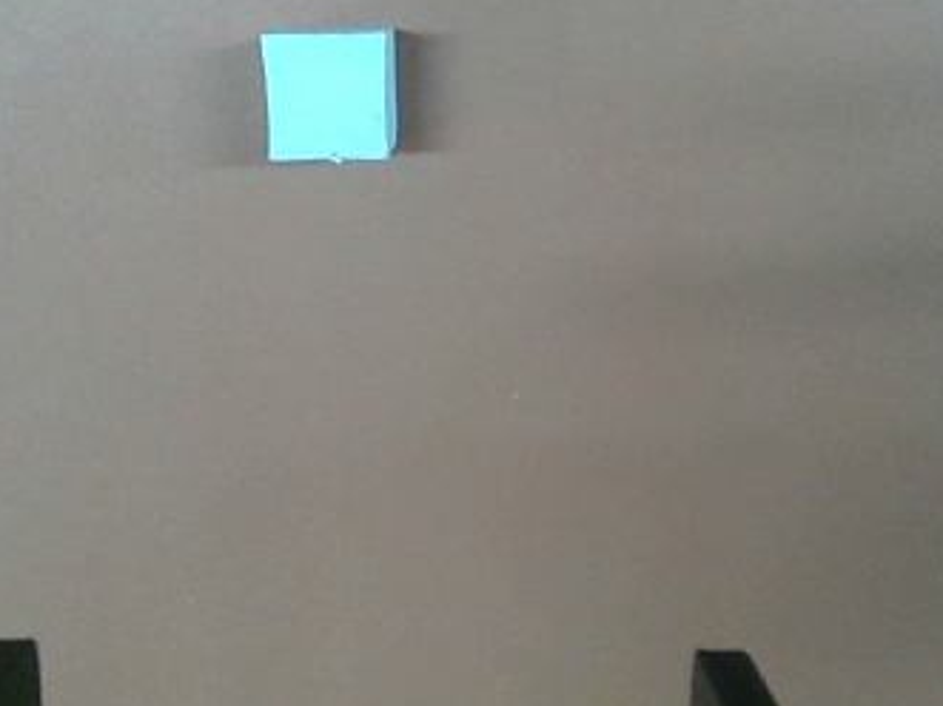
The blue block is roughly 59 mm across.
